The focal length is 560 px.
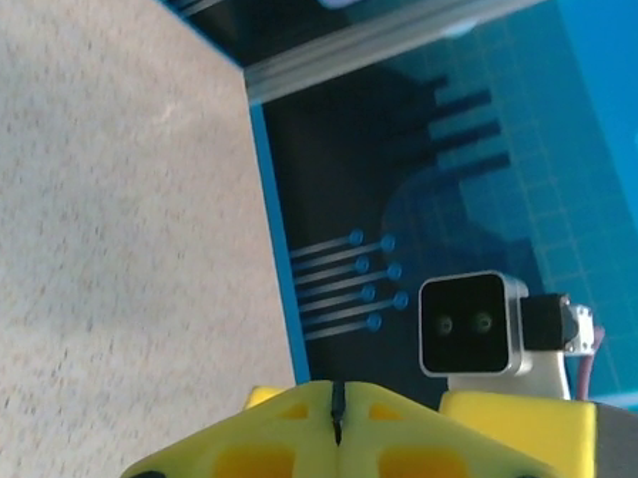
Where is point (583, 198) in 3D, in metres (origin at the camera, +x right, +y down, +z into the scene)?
(0.305, -0.047, 0.628)

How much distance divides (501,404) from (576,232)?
21.90 inches

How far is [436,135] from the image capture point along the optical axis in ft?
2.312

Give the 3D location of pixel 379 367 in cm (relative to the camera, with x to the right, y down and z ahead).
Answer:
(7.5, 15.8, 68.9)

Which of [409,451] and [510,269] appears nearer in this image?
[409,451]

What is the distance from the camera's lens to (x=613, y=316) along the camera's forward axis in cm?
59.9

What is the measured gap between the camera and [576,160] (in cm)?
63.7

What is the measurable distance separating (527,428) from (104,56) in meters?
0.460

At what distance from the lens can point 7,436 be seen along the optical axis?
12.06 inches

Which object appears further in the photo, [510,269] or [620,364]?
[510,269]

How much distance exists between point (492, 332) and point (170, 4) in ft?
1.832

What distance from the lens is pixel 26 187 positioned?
0.358m

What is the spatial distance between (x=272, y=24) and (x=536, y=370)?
600 millimetres

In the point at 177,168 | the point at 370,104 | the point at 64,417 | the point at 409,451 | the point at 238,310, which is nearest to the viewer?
the point at 409,451

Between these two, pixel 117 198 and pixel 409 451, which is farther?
pixel 117 198

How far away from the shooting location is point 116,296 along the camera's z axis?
41.2cm

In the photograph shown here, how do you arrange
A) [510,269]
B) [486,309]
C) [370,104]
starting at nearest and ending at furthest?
[486,309] → [510,269] → [370,104]

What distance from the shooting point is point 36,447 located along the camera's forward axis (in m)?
0.321

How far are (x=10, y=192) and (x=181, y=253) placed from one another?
0.176 meters

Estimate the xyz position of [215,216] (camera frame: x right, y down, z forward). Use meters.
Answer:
(-0.107, -0.024, 0.580)

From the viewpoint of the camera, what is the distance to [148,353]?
1.412 feet

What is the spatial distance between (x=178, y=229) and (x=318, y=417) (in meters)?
0.450

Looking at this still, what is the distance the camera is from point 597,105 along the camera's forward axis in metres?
0.636
